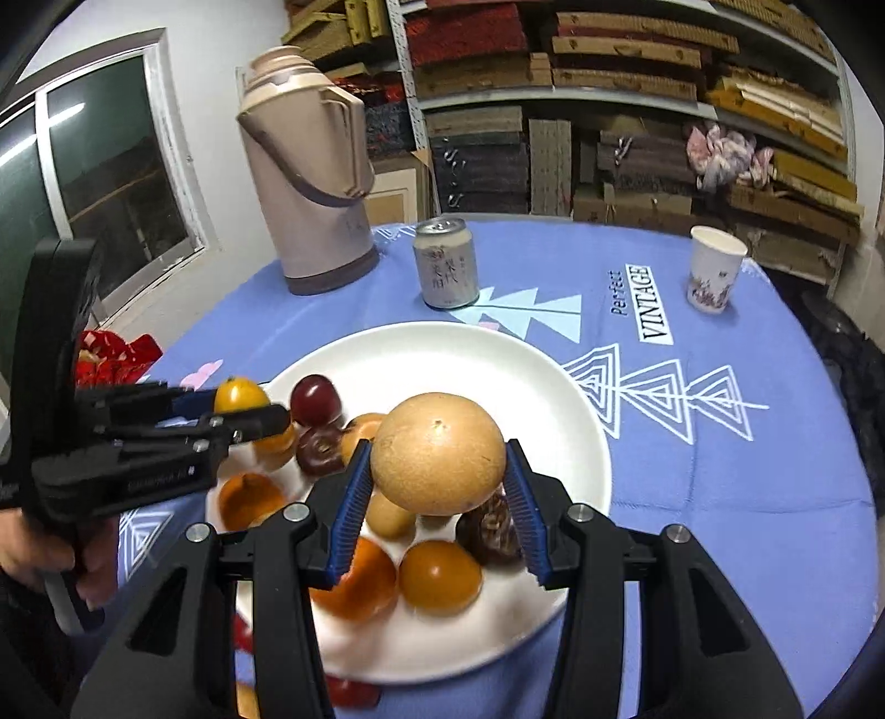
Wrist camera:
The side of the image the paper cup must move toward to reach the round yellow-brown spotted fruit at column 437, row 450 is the left.
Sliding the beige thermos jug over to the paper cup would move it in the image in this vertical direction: down.
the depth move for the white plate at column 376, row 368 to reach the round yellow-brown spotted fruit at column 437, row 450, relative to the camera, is closer
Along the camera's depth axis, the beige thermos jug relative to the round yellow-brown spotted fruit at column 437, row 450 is farther.
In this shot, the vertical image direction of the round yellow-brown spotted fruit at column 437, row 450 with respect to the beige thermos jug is down.
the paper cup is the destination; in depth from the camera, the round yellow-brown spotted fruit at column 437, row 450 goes farther
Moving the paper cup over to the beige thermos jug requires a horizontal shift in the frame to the left.
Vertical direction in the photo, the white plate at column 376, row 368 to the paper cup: up.
